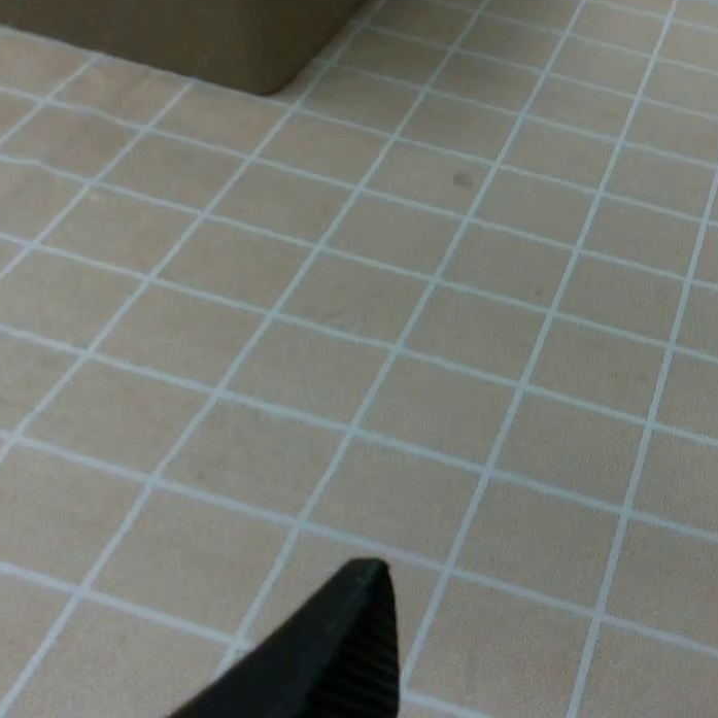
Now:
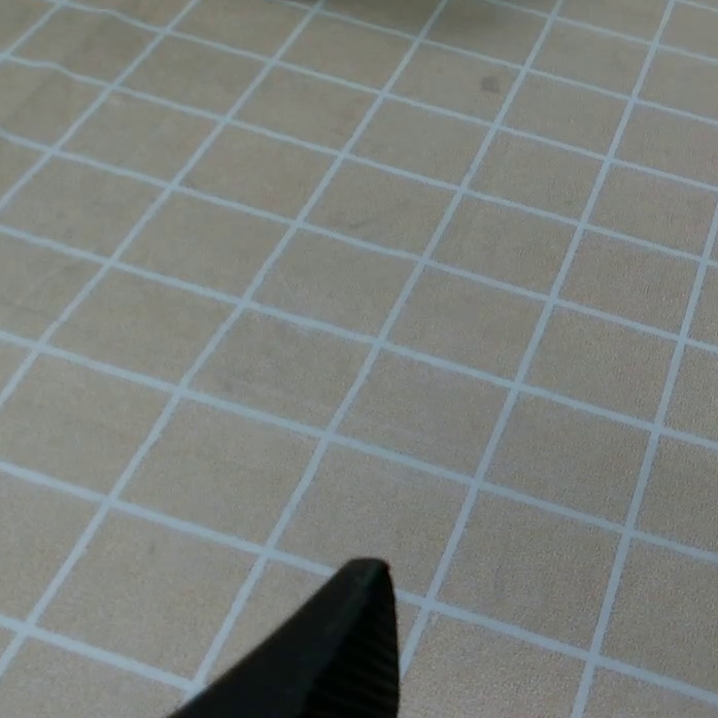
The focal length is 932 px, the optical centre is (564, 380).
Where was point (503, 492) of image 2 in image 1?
[474, 578]
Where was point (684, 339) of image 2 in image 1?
[652, 423]
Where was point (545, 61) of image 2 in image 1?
[515, 157]
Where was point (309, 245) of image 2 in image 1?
[284, 335]
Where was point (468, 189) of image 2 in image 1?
[440, 278]
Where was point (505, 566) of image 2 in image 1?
[475, 653]
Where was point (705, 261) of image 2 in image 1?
[671, 347]
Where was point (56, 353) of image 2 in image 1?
[30, 444]
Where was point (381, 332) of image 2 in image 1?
[354, 419]
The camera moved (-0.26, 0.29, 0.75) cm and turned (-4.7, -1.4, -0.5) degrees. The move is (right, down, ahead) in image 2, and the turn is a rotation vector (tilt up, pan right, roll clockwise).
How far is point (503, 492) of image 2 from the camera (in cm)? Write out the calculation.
Match in image 1: (474, 578)
Lens distortion: small
Corrected for the turn = (474, 578) rotated by (4.7, 1.4, 0.5) degrees = (497, 498)
Disparity in x = 497 − 503 = -6 px, too small to triangulate
Depth ≈ 28.4 cm
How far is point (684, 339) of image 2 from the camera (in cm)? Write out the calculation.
Match in image 1: (652, 423)
Lens distortion: small
Corrected for the turn = (652, 423) rotated by (4.7, 1.4, 0.5) degrees = (675, 347)
Disparity in x = 675 − 684 = -9 px, too small to triangulate
Depth ≈ 32.5 cm
